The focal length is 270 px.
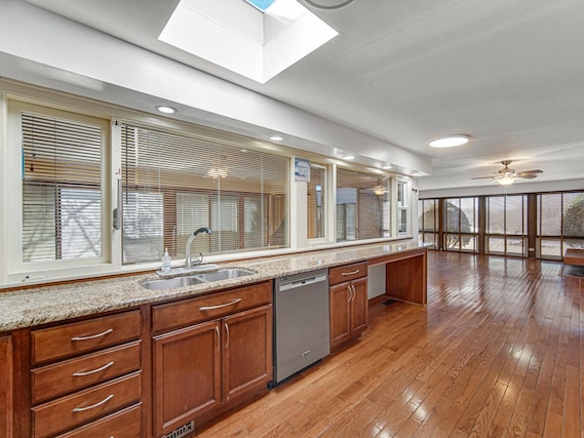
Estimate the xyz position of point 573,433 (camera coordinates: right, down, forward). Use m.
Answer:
(1.76, 1.34, 1.70)

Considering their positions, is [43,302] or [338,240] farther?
[338,240]

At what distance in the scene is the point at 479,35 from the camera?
1.59m

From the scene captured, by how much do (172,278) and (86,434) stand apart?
0.98m

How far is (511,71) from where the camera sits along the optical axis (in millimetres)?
1988

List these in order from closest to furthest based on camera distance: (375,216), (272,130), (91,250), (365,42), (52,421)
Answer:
(52,421) → (365,42) → (91,250) → (272,130) → (375,216)

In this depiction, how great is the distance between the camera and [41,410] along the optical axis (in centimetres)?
125

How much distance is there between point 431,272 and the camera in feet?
21.7

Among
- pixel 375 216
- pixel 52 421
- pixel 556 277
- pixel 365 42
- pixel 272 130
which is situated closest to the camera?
pixel 52 421

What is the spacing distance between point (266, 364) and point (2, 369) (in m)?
1.44

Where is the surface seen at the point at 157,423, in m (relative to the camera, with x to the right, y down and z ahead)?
(-0.76, 1.15, 1.56)

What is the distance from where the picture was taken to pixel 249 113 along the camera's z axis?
7.56ft

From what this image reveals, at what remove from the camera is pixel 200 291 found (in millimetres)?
1697

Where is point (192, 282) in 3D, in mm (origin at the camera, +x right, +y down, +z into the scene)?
(-796, 510, 2209)

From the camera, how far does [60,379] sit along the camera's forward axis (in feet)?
4.23

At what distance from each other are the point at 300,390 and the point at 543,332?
2989 mm

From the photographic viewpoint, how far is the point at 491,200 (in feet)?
30.3

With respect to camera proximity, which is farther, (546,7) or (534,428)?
(534,428)

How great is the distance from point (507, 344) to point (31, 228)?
14.0ft

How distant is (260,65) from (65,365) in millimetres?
2230

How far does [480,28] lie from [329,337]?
253 centimetres

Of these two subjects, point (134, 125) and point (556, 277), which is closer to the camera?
point (134, 125)

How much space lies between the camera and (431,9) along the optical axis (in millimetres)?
1401
